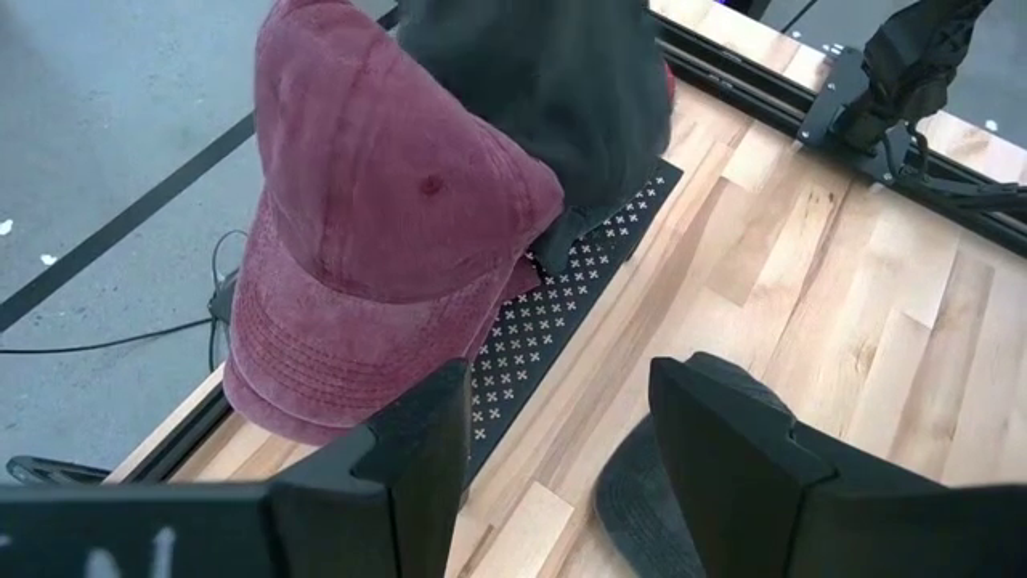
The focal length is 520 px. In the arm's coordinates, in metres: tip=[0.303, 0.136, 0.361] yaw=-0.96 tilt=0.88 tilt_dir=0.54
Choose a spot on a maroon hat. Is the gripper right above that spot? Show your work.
Maroon hat: at (408, 206)
Going straight down, the gripper lands at: (493, 543)
Error right in the picture ≈ -0.049 m
Error up in the picture ≈ 0.095 m
Picture right, in the arm's axes = (cos(yaw), sin(yaw)) = (cos(-0.96), sin(-0.96)) = (0.574, -0.819)
Picture up, in the arm's axes = (-sin(yaw), cos(yaw)) = (0.819, 0.574)
Move = error right × picture right + error up × picture up = -0.049 × (0.574, -0.819) + 0.095 × (0.819, 0.574) = (0.050, 0.095) m
Target = tip + move = (0.303, 0.136) + (0.050, 0.095) = (0.353, 0.231) m
Distance to move = √(0.050² + 0.095²) = 0.107 m
Lined up (within 0.02 m)? 0.107 ≥ 0.02, so no
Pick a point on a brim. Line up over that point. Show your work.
Brim: at (332, 350)
Going straight down, the gripper lands at: (493, 543)
Error right in the picture ≈ -0.092 m
Error up in the picture ≈ 0.068 m
Picture right, in the arm's axes = (cos(yaw), sin(yaw)) = (cos(-0.96), sin(-0.96)) = (0.574, -0.819)
Picture up, in the arm's axes = (-sin(yaw), cos(yaw)) = (0.819, 0.574)
Move = error right × picture right + error up × picture up = -0.092 × (0.574, -0.819) + 0.068 × (0.819, 0.574) = (0.003, 0.114) m
Target = tip + move = (0.303, 0.136) + (0.003, 0.114) = (0.306, 0.250) m
Distance to move = √(0.003² + 0.114²) = 0.114 m
Lined up already (within 0.02 m)? 0.114 ≥ 0.02, so no
